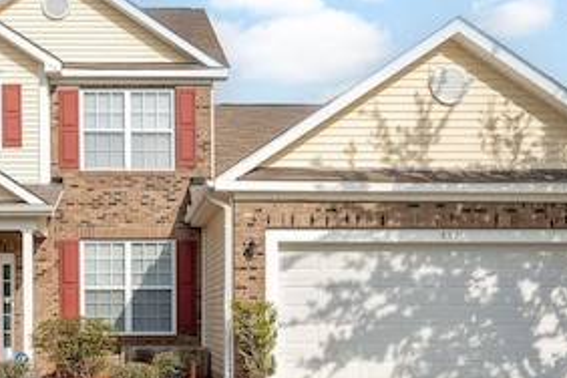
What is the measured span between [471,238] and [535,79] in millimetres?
2817

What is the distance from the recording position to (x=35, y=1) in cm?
1652

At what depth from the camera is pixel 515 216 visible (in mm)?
13502

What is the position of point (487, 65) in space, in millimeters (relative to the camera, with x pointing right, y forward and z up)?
(3329, 14028, 2026)

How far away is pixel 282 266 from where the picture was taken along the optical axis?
12863 mm

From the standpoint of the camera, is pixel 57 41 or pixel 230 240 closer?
pixel 230 240

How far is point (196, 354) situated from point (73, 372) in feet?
7.51

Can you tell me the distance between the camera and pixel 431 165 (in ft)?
45.3

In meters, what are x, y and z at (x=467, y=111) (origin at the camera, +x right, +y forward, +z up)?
(3.02, 13.97, 1.26)

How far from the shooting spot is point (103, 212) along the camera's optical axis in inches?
614

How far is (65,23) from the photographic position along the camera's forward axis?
16.5 m

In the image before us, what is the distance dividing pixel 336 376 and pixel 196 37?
8.50 m

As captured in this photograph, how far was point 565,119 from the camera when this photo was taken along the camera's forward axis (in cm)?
1430

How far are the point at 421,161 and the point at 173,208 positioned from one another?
506cm

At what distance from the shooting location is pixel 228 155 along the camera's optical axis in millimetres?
17124

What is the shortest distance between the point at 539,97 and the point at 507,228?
234 centimetres

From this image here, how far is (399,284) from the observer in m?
13.2

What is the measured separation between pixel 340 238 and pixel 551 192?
3.43m

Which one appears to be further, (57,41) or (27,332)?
(57,41)

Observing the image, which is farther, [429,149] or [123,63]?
[123,63]

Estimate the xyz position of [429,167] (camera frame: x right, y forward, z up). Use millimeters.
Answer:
(2398, 13779, 322)
